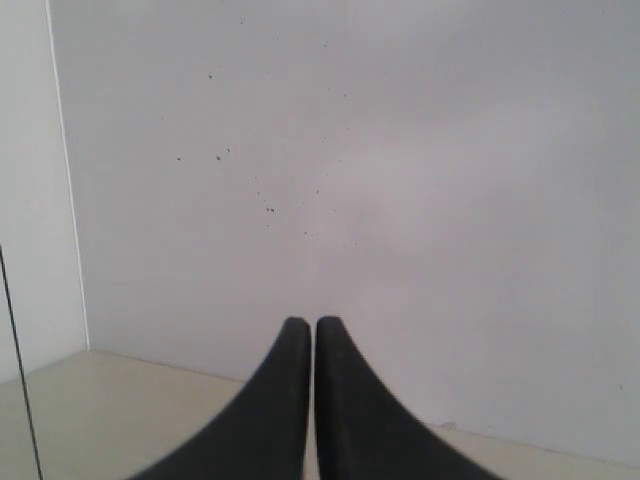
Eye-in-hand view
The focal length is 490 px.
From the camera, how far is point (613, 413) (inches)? 25.5 inches
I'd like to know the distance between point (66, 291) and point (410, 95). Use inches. 32.5 inches
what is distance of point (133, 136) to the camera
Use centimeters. 95.9 centimeters
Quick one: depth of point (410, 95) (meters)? 0.712 meters
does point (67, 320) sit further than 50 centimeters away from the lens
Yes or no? Yes
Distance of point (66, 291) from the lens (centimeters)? 106.0 centimeters
